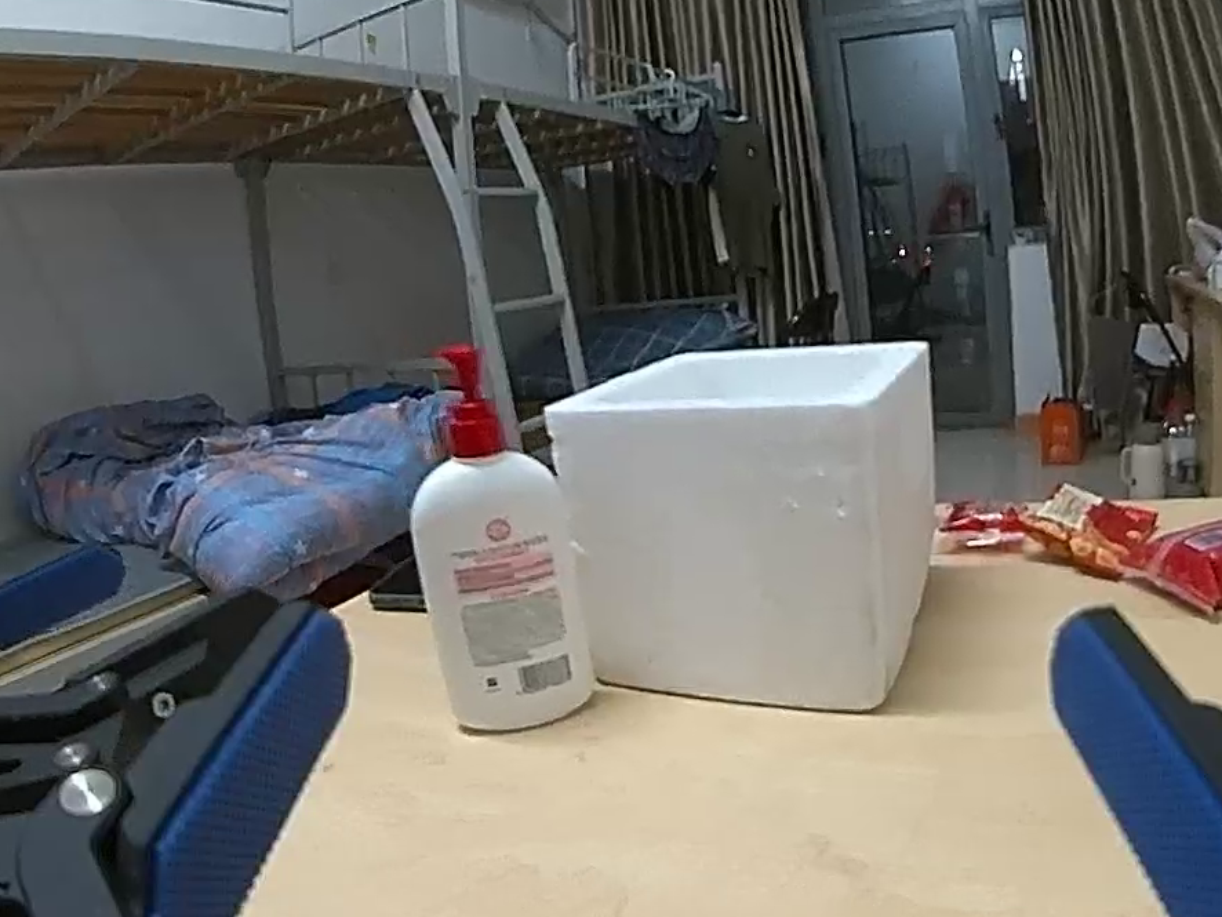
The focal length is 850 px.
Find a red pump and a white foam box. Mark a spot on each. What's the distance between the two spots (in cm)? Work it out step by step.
Red pump: pixel (498, 564), depth ~ 39.7 cm
White foam box: pixel (748, 523), depth ~ 39.7 cm
Gap in the image plane ~ 12.3 cm
Depth gap = 39.7 - 39.7 = 0.0 cm
Straight-line distance = sqrt(gap in the image plane**2 + depth gap**2) = sqrt(12.3**2 + 0.0**2) = 12.3 cm
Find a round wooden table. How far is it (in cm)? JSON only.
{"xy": [835, 874], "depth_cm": 27.7}
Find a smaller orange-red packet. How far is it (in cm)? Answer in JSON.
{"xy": [1088, 523], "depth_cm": 53.3}
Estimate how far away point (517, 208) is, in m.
3.92
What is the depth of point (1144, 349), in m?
2.86
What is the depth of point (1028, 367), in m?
3.75
